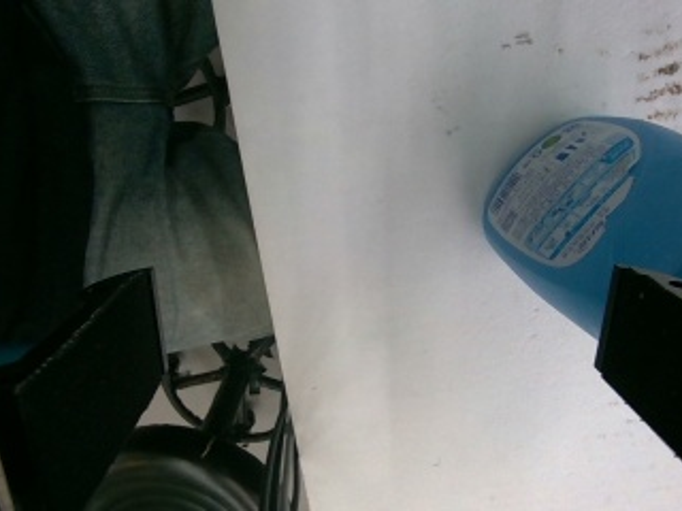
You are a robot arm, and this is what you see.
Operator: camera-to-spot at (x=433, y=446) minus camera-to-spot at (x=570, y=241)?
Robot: 15.1 centimetres
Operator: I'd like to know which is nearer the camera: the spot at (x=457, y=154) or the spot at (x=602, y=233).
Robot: the spot at (x=602, y=233)
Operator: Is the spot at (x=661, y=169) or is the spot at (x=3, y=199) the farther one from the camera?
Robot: the spot at (x=3, y=199)
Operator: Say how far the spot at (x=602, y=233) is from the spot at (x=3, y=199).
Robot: 31.5 centimetres
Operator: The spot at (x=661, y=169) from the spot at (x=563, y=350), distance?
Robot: 17.3 centimetres
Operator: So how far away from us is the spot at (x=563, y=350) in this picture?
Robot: 30.9 centimetres
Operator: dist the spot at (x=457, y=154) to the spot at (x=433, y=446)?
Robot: 20.8 centimetres
